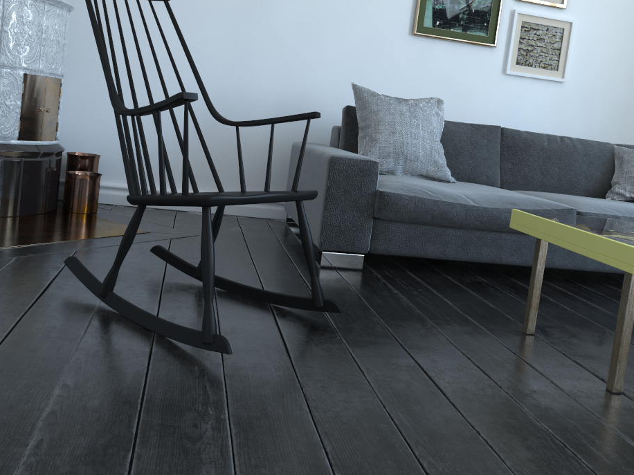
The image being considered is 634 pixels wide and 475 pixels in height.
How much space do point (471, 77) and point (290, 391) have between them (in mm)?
2892

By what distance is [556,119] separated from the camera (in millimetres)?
3929

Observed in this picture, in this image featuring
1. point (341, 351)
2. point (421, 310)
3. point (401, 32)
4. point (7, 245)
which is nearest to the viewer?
point (341, 351)

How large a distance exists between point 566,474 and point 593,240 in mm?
670

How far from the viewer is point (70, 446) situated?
1.10 m

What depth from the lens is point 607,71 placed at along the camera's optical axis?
393 centimetres

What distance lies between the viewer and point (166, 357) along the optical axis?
1516 mm

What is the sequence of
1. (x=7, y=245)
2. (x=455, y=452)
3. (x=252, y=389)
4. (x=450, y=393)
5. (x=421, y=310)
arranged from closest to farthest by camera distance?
(x=455, y=452), (x=252, y=389), (x=450, y=393), (x=421, y=310), (x=7, y=245)

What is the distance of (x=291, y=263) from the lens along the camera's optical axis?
103 inches

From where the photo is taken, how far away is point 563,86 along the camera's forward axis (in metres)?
3.89

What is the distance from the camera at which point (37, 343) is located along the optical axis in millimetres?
1501

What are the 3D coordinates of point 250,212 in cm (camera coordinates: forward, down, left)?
(364, -15, 39)

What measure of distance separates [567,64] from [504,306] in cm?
222

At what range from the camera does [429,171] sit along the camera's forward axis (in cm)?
307

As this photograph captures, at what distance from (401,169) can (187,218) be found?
120cm

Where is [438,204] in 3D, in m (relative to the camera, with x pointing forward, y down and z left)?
(2.62, -0.14, -0.52)

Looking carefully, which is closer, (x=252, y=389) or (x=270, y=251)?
(x=252, y=389)

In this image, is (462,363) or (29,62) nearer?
(462,363)

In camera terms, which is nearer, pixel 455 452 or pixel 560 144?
pixel 455 452

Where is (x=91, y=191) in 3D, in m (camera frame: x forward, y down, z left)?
(3.11, -0.23, 1.15)

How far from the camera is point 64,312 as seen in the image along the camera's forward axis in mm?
1723

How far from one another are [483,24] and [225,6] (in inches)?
63.2

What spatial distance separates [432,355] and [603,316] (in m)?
1.03
